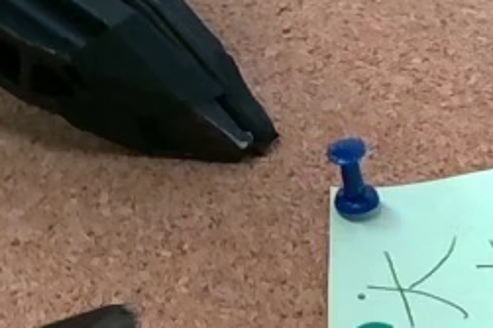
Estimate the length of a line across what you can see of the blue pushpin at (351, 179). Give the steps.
True size ≈ 1.4 cm
Edges: (342, 138), (360, 216)
Apparent size = sqrt((360 - 342)^2 + (216 - 138)^2) = 80 px
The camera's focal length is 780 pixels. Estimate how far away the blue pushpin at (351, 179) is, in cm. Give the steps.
Depth = focal length * true size / apparent size = 780 * 1.4 / 80 = 13.7 cm
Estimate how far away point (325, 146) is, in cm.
14.7
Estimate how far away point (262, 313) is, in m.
0.120
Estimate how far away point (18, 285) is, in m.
0.127
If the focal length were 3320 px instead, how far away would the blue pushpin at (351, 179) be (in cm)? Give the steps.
Depth = focal length * true size / apparent size = 3320 * 1.4 / 80 = 58.1 cm
